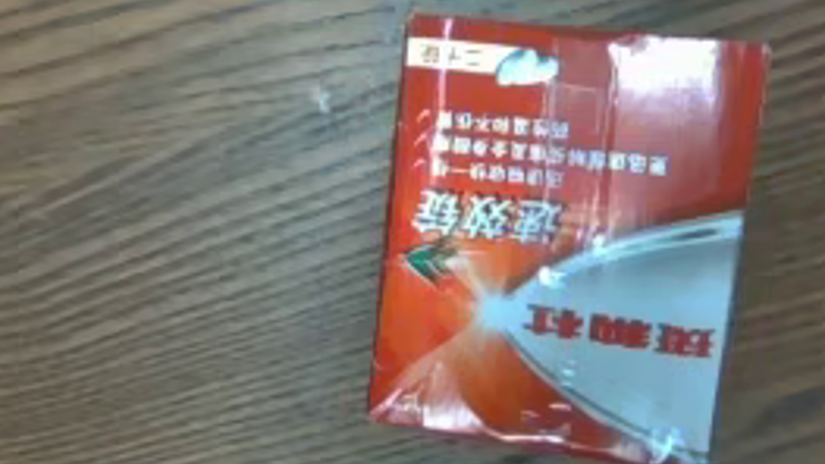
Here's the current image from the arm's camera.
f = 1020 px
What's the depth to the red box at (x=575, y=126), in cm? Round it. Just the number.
20
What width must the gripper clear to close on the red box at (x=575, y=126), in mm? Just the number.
68
